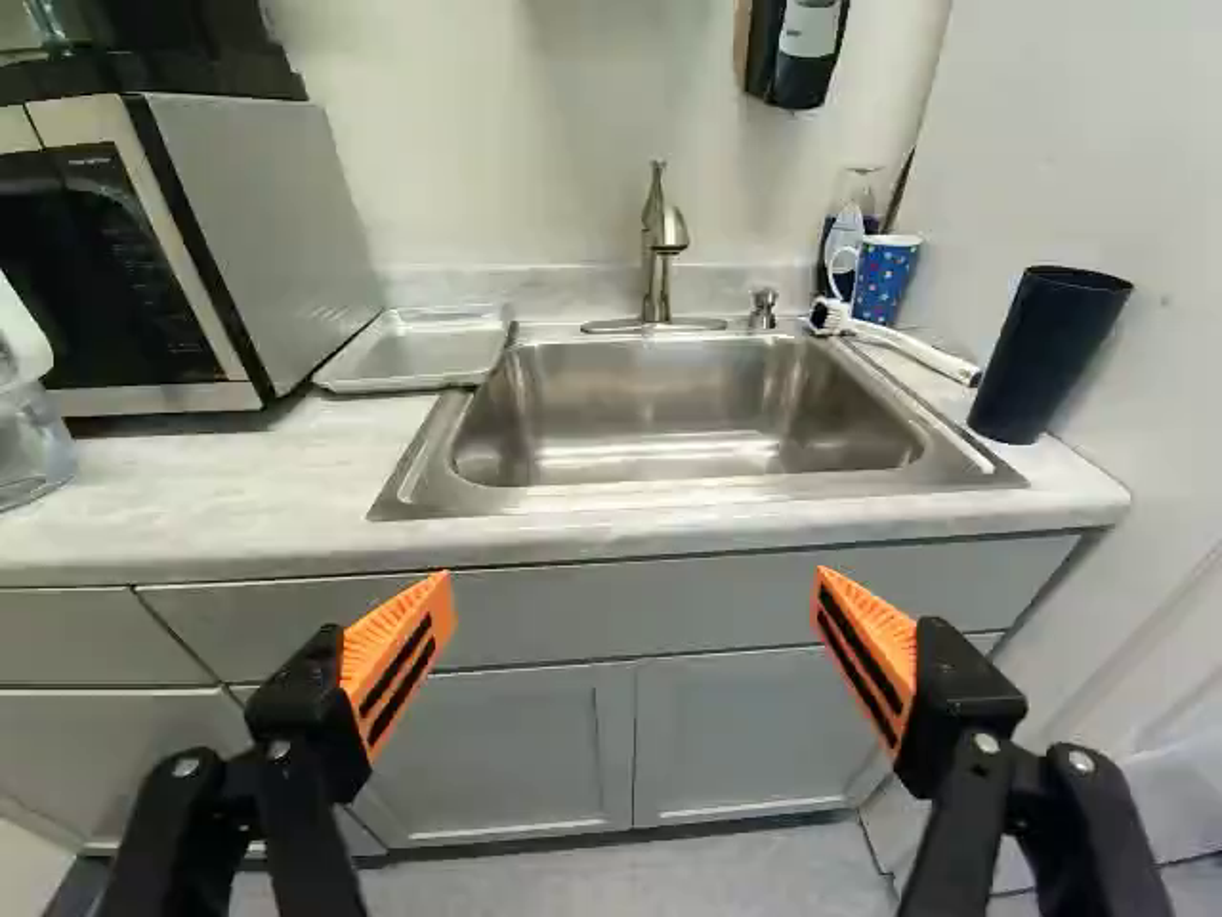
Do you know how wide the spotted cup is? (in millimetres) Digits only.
81
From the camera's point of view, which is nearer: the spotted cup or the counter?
counter
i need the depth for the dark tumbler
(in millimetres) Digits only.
433
